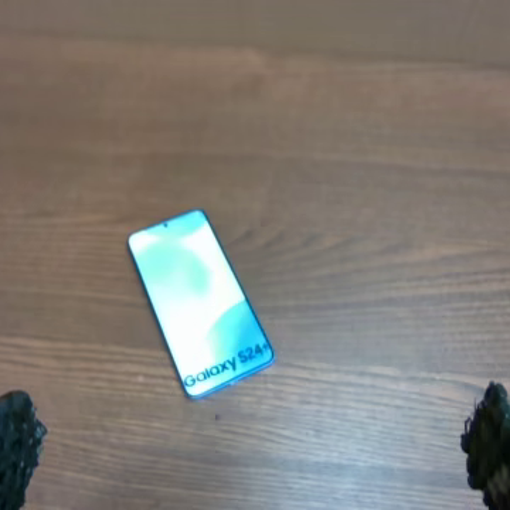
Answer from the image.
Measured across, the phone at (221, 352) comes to 7.3 centimetres.
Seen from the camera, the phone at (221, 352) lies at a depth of 36.1 centimetres.
